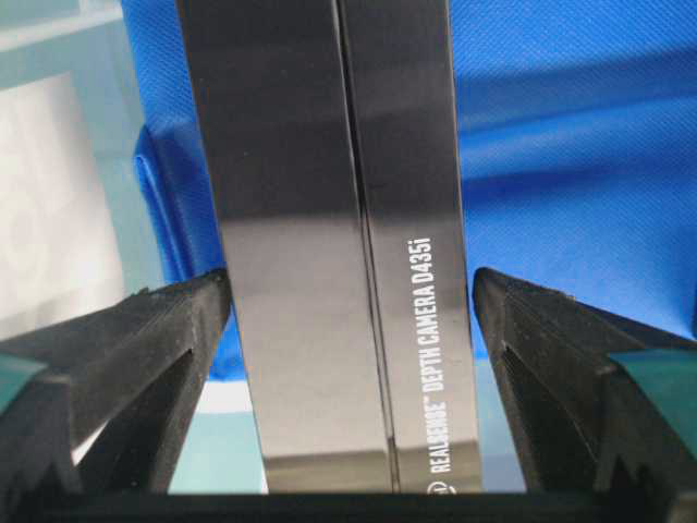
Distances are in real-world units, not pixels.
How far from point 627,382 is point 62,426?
7.5 cm

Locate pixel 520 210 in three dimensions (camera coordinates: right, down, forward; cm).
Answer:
(6.4, -1.6, 24.5)

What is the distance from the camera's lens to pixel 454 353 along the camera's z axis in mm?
158

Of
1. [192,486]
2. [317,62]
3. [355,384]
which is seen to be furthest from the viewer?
[192,486]

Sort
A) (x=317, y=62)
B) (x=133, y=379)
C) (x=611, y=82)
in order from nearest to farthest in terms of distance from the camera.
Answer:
(x=133, y=379), (x=317, y=62), (x=611, y=82)

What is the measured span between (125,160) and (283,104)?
0.084 m

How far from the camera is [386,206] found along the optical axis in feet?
0.476

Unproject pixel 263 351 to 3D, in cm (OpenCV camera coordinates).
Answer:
(-1.7, 2.2, 15.7)

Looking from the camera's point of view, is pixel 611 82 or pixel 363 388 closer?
pixel 363 388

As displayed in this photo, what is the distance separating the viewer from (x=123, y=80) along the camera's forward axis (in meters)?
0.207

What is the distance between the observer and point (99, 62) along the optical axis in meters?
0.191

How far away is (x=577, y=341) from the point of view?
108mm

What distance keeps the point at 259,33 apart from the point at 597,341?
0.271 ft

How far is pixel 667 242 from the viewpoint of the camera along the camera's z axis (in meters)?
0.247

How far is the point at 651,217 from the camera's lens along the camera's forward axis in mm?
244

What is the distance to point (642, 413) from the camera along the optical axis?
0.288ft

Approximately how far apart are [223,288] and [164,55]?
92 millimetres

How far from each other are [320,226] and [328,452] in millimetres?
57

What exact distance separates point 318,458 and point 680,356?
0.306 feet

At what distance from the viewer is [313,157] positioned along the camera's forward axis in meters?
0.141

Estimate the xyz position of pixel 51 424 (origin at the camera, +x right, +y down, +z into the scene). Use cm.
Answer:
(-3.7, 2.2, 9.0)

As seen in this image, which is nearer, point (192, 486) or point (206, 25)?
point (206, 25)

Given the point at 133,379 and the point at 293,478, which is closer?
the point at 133,379
